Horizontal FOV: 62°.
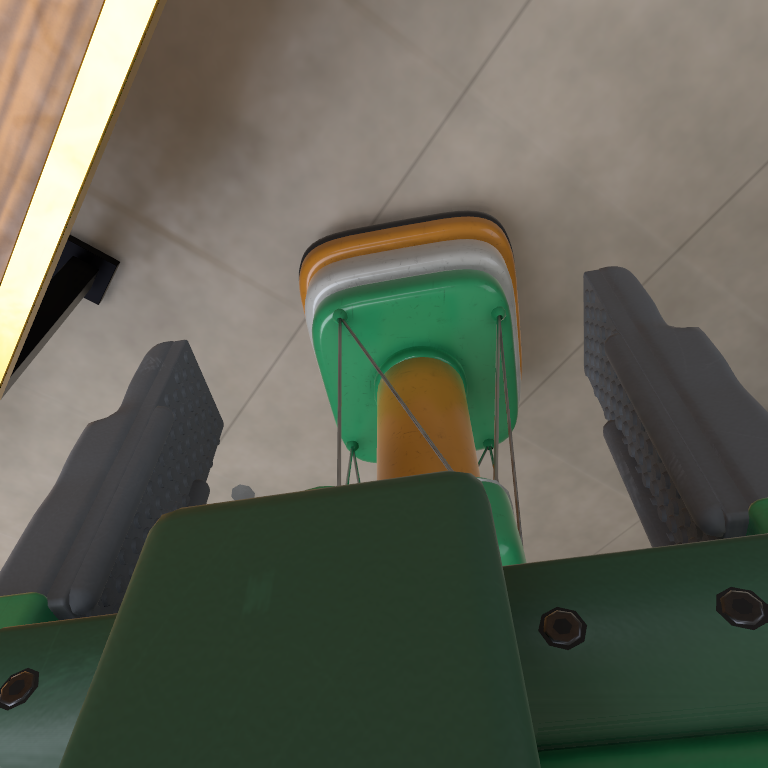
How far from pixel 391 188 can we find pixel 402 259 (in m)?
0.219

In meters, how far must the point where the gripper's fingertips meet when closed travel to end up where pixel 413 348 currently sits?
1.045

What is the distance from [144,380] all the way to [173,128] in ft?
4.210

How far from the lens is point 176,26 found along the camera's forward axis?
45.56 inches

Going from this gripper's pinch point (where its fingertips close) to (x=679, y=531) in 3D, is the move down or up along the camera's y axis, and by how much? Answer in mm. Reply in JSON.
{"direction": "down", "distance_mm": 32}

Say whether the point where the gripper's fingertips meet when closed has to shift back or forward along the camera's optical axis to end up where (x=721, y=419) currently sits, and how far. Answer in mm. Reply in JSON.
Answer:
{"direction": "back", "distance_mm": 60}

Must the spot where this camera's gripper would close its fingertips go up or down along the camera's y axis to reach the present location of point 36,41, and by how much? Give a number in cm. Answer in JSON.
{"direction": "up", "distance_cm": 26.2}

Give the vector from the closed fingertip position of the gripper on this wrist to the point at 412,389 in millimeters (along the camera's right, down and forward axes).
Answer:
(49, 17, 950)

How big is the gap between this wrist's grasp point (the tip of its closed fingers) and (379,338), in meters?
1.043

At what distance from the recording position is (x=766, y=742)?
5.4cm

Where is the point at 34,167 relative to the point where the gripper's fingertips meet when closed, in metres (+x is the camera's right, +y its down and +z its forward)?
(-0.308, -0.182, 0.397)

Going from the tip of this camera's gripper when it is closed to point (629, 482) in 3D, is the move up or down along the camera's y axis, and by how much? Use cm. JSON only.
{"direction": "down", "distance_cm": 2.7}

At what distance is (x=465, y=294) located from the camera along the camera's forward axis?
1.144 metres

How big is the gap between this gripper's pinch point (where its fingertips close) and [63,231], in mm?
513

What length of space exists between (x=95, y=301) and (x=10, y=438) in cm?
56.3

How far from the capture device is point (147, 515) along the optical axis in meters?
0.122

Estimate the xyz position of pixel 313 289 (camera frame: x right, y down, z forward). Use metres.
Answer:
(-0.137, -0.184, 1.231)

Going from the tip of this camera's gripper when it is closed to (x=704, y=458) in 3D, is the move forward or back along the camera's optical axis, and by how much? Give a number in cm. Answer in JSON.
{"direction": "back", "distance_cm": 6.5}

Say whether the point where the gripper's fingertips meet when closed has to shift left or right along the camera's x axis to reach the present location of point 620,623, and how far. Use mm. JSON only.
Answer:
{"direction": "right", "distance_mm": 23}

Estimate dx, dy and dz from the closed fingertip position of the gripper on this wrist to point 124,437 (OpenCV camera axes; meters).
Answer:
(-0.053, 0.018, -0.033)
